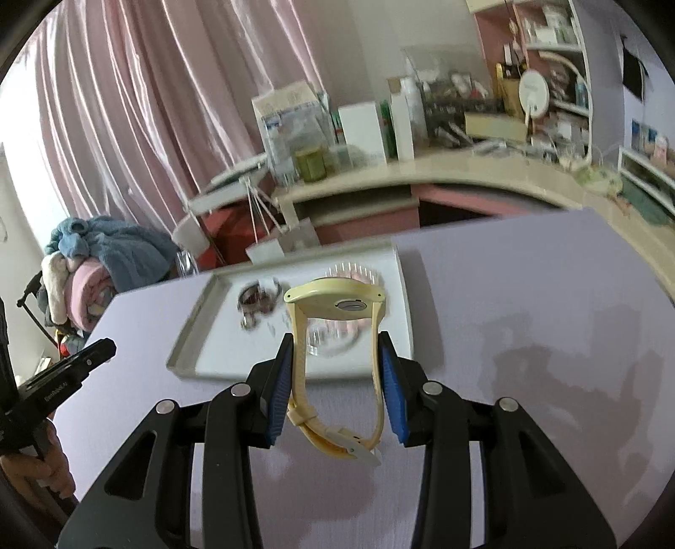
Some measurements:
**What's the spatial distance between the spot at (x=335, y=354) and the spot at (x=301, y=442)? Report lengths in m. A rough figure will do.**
approximately 0.10 m

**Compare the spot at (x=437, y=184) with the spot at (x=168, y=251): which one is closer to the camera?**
the spot at (x=437, y=184)

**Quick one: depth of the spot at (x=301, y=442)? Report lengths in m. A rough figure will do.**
approximately 0.20 m

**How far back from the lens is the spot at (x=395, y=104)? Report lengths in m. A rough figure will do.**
approximately 0.59 m

